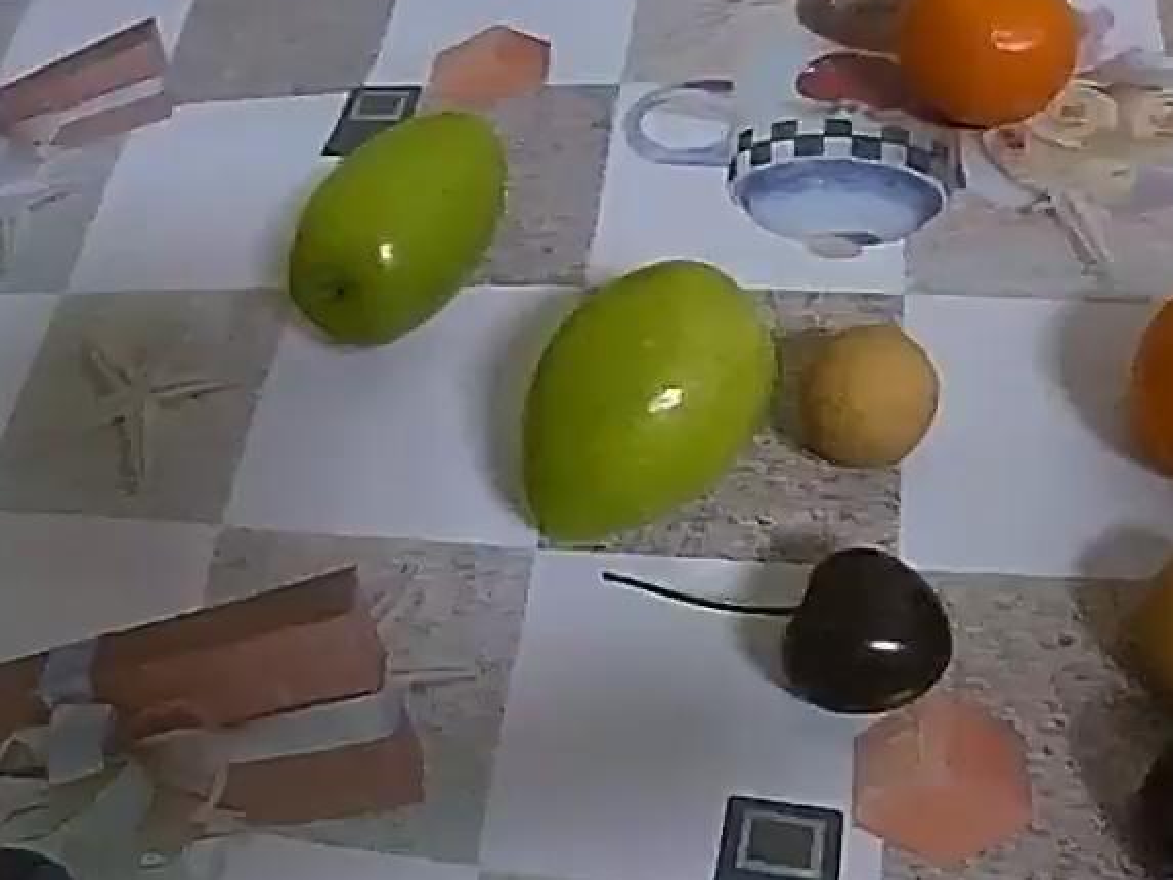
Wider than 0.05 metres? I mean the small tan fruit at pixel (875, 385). no
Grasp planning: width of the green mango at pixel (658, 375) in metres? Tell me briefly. Something like 0.047 metres.
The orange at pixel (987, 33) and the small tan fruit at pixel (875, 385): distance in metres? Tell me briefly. Roughly 0.087 metres.
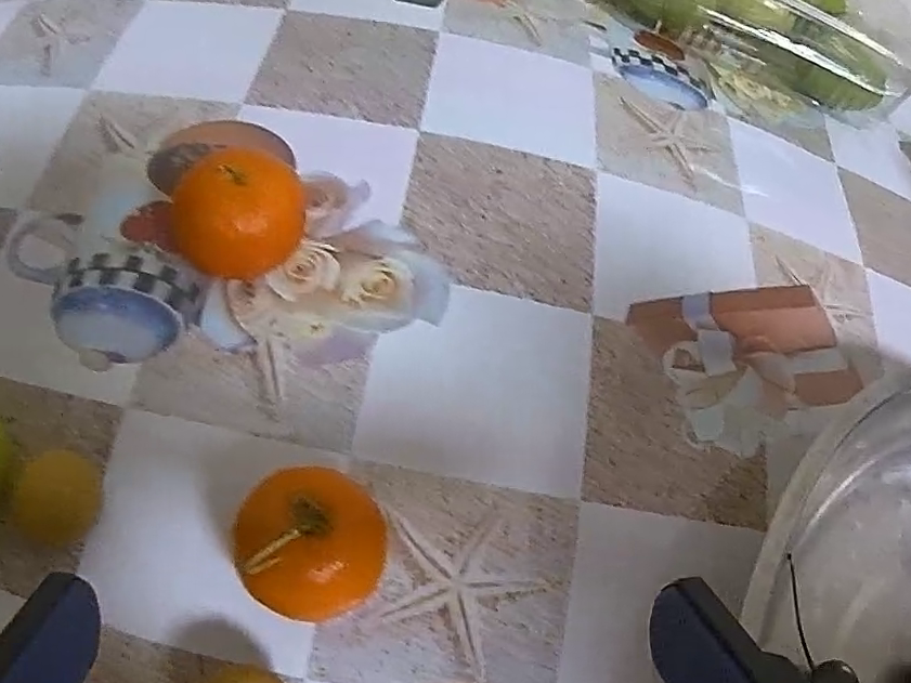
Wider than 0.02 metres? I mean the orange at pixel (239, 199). yes
